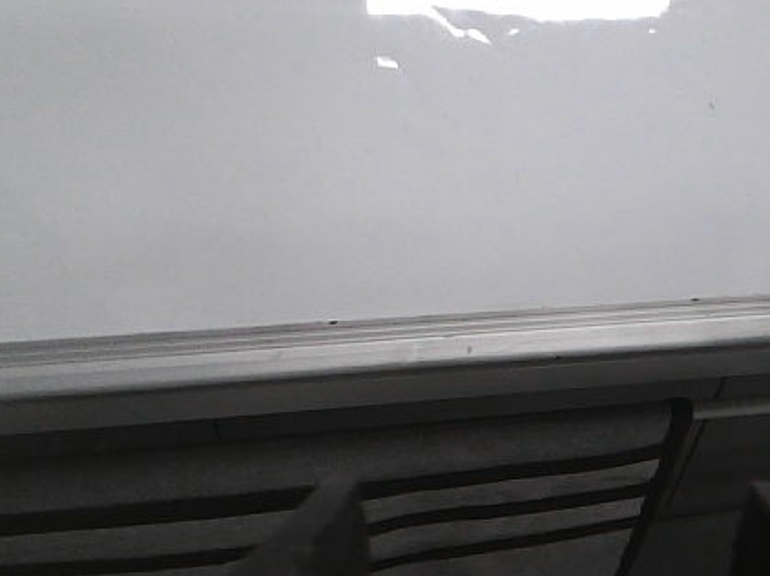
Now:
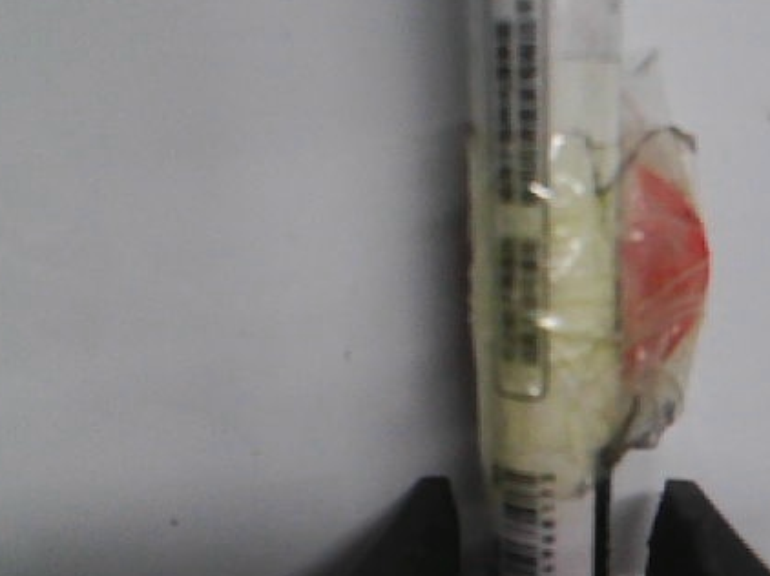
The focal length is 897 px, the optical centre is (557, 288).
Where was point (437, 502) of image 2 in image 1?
on the gripper
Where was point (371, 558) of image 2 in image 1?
on the gripper
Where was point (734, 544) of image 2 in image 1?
on the gripper
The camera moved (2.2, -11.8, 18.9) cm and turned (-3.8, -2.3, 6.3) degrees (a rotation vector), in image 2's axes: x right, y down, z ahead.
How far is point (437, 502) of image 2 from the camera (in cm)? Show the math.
In image 1: it moves with the camera, so can't triangulate
Depth by eye ≈ 10.3 cm
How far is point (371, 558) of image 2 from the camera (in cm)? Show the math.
In image 1: it moves with the camera, so can't triangulate
Depth by eye ≈ 8.8 cm
